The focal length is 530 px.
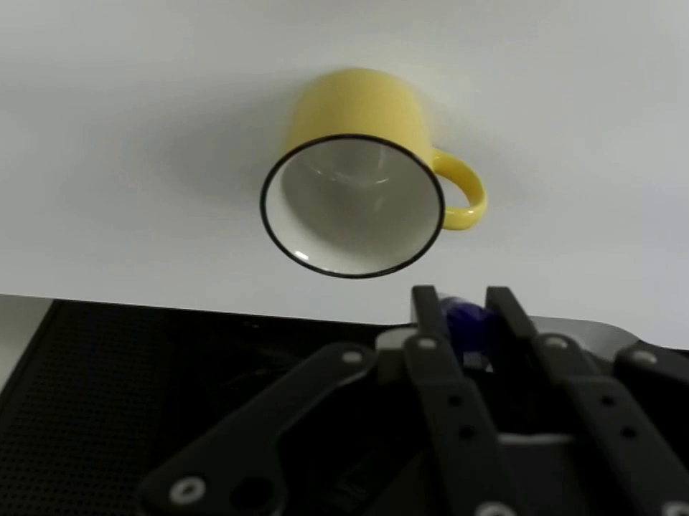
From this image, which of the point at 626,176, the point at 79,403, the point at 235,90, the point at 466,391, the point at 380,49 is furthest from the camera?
the point at 79,403

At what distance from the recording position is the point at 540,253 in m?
0.407

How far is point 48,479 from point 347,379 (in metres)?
0.619

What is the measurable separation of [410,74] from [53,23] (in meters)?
0.201

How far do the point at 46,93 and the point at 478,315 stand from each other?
1.005ft

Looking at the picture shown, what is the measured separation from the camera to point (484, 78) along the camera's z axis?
0.309m

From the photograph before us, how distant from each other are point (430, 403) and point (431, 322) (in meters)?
0.046

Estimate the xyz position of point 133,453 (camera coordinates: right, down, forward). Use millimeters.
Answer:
(-242, 225, 618)

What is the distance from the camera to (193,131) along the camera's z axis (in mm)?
345

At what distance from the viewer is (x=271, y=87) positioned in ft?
1.049

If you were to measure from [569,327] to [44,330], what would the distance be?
0.636m

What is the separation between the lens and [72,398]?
650 millimetres

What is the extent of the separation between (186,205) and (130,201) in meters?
0.041

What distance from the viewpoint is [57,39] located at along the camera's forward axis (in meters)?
0.306

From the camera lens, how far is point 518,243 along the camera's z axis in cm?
40.1

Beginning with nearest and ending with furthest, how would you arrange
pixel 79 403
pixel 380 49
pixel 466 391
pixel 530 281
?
pixel 466 391 < pixel 380 49 < pixel 530 281 < pixel 79 403

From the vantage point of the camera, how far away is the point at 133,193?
1.257 ft

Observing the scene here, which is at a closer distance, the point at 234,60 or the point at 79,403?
the point at 234,60

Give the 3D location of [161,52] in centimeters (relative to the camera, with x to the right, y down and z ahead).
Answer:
(-10.4, -11.8, 30.8)

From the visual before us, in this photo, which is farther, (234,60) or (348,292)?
(348,292)

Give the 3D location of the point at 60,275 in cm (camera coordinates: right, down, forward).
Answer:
(-23.5, 1.5, 45.0)

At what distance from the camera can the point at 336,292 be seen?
0.451 m
